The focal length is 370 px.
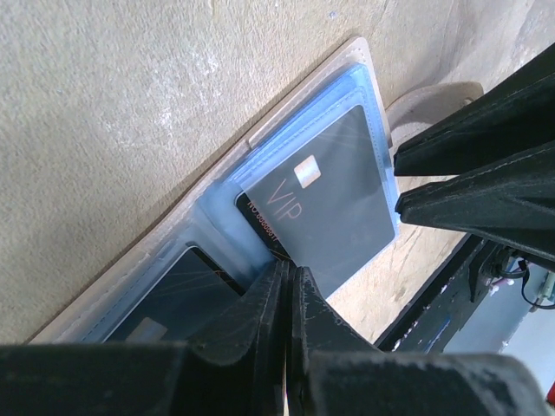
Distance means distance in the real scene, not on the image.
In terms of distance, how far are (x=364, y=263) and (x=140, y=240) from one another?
110 mm

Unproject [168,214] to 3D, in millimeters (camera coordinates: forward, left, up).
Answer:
(111, 31, -2)

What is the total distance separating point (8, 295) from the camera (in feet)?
0.306

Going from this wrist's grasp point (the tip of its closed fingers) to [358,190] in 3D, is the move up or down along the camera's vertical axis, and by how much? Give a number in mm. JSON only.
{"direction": "up", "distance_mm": 33}

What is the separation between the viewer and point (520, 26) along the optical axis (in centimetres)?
21.7

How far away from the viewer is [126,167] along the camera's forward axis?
0.099 meters

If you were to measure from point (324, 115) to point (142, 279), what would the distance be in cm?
7.7

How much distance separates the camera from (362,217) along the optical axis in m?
0.161

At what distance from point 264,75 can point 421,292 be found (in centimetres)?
24.5

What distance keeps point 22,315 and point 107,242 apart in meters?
0.026

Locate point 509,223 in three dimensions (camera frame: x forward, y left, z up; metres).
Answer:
(0.129, -0.085, -0.006)

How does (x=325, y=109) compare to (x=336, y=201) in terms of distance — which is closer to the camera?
(x=325, y=109)

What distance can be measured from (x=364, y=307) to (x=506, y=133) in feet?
0.446

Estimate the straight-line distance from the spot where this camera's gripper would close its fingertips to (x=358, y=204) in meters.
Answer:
0.041

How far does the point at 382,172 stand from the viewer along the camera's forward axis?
15.7 cm

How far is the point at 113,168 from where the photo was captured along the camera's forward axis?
0.318ft

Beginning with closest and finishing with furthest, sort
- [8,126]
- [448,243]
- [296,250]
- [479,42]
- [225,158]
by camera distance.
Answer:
[8,126] < [225,158] < [296,250] < [479,42] < [448,243]

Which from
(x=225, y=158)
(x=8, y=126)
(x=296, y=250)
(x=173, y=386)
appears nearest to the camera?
(x=173, y=386)

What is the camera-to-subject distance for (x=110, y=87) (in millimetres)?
89

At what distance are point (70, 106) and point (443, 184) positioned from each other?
0.372ft

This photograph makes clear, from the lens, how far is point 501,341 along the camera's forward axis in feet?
2.277

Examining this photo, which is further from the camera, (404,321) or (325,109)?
(404,321)

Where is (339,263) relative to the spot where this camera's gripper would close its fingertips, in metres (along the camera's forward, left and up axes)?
(0.021, -0.024, 0.000)

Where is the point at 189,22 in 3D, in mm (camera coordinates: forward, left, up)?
(94, 22, 46)

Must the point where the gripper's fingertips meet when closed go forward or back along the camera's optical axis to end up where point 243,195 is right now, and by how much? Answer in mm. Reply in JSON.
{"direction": "back", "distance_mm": 29}

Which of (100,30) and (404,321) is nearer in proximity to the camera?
(100,30)

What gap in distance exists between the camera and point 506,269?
36.8 centimetres
